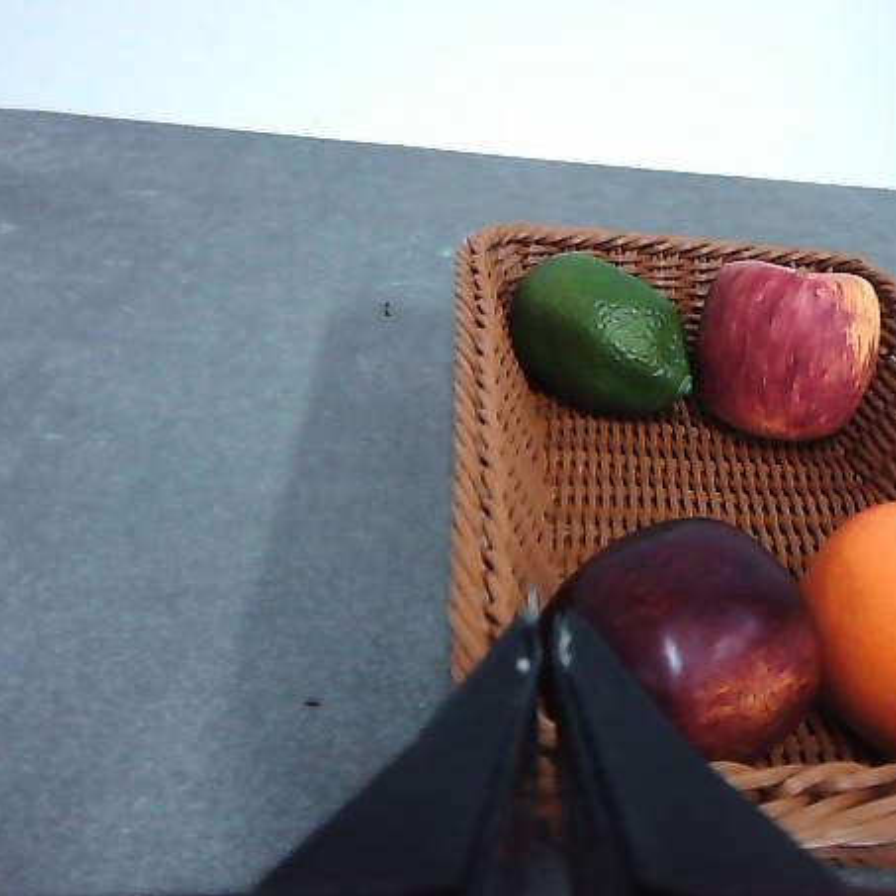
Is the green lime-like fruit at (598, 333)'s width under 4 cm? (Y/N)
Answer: N
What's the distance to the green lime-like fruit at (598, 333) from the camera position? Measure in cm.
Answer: approx. 34.8 cm
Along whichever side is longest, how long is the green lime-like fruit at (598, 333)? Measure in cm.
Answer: approx. 8.4 cm
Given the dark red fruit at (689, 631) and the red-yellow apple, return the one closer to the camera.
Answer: the dark red fruit
